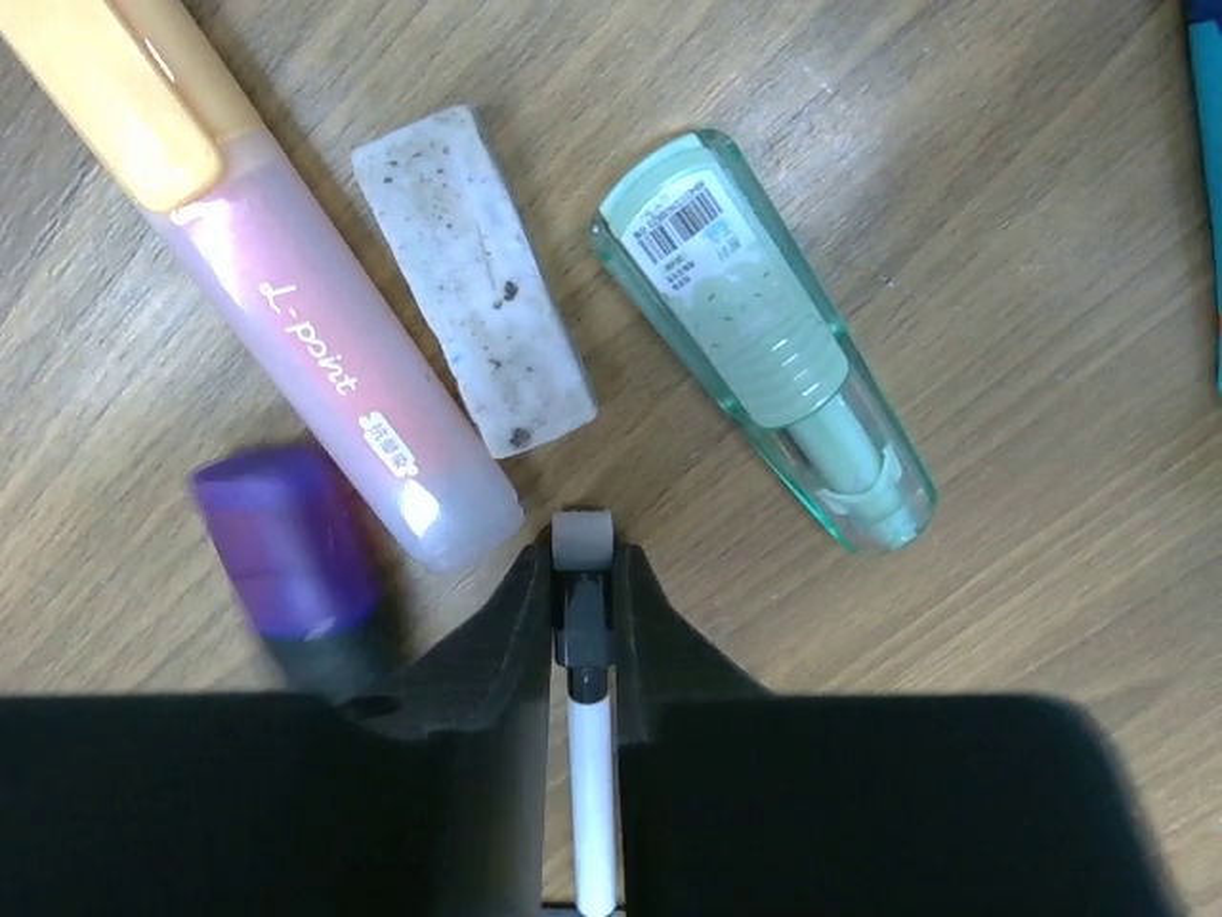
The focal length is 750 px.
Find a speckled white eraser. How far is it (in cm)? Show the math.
Pixel: (474, 277)
Opposite edges: (406, 127), (550, 441)
Size in the image = sqrt((550 - 406)^2 + (441 - 127)^2) = 345 px
Real size: about 5.4 cm
Distance = focal length * real size / size in the image = 750 * 5.4 / 345 = 11.7 cm
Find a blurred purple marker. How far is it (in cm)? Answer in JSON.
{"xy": [287, 545], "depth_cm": 13.5}
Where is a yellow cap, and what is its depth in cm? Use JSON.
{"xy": [144, 92], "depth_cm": 10.2}
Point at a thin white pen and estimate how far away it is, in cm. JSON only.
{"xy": [590, 765], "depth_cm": 16.3}
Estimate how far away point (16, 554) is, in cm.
14.9
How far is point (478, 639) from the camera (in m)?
0.096
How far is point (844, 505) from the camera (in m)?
0.136
